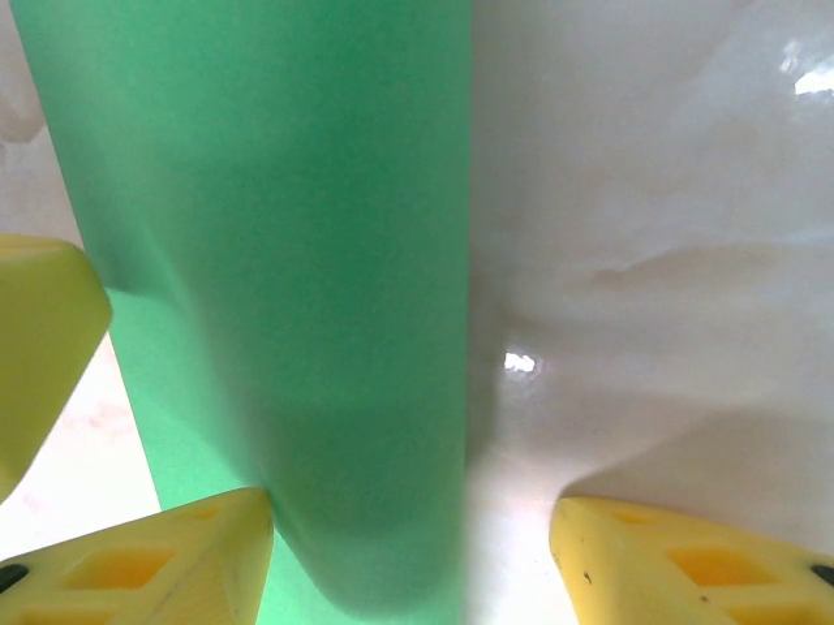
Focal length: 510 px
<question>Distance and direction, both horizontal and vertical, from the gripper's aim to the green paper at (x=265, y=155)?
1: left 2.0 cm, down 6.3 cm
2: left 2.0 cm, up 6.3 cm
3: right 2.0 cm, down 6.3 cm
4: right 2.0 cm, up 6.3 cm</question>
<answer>2: left 2.0 cm, up 6.3 cm</answer>
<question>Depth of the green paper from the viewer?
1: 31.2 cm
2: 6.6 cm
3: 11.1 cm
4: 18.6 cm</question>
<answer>2: 6.6 cm</answer>
